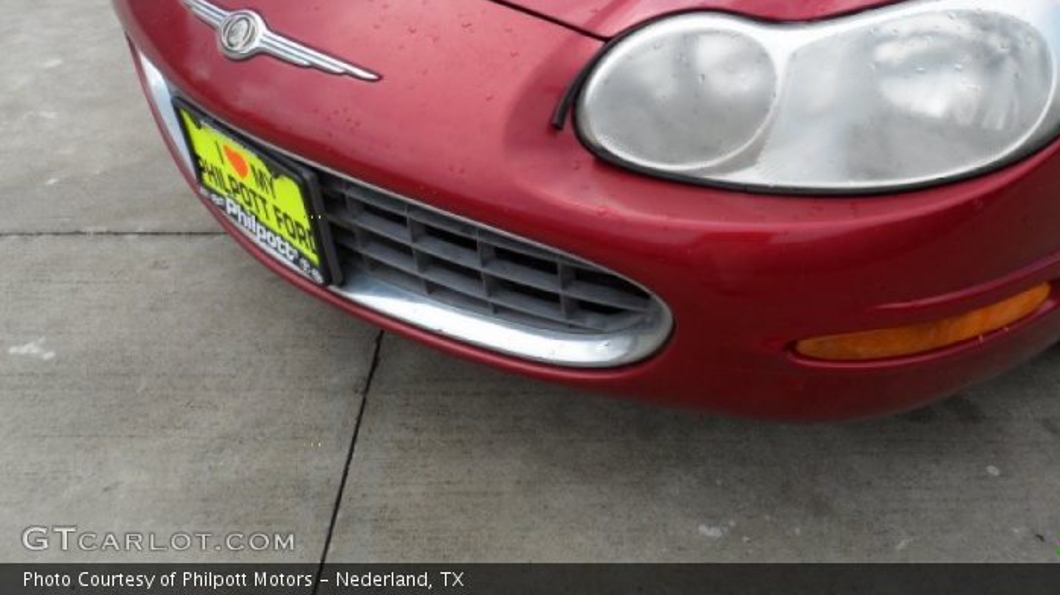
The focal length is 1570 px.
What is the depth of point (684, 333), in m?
1.590
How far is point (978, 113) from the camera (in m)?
1.520
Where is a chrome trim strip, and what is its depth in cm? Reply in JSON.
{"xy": [451, 316], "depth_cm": 175.1}
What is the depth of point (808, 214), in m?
1.511
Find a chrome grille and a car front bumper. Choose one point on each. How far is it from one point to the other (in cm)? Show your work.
Chrome grille: at (465, 272), depth ≈ 174.1 cm
Car front bumper: at (621, 216), depth ≈ 153.2 cm
Offset across the image ≈ 18.6 cm
Depth offset = 174.1 − 153.2 = 20.9 cm
Distance = √(offset across the image² + depth offset²) = √(18.6² + 20.9²) = 28.0 cm
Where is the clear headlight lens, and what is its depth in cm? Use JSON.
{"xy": [845, 93], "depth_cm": 153.5}
